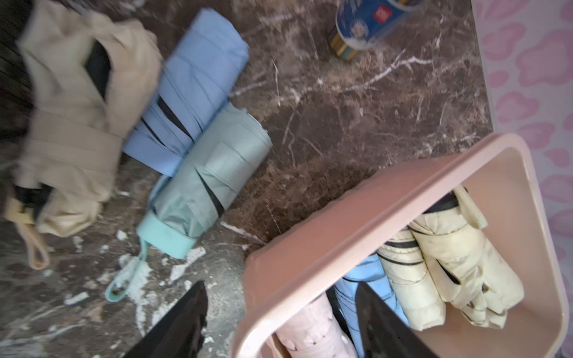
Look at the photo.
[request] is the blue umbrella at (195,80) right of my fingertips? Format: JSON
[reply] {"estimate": false}
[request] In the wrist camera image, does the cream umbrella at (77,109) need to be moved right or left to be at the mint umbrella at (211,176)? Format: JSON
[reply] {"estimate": "right"}
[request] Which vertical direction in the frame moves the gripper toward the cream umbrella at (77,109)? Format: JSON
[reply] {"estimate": "up"}
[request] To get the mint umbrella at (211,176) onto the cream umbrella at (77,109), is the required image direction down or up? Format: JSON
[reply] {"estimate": "up"}
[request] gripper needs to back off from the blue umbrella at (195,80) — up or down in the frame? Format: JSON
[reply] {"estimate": "down"}
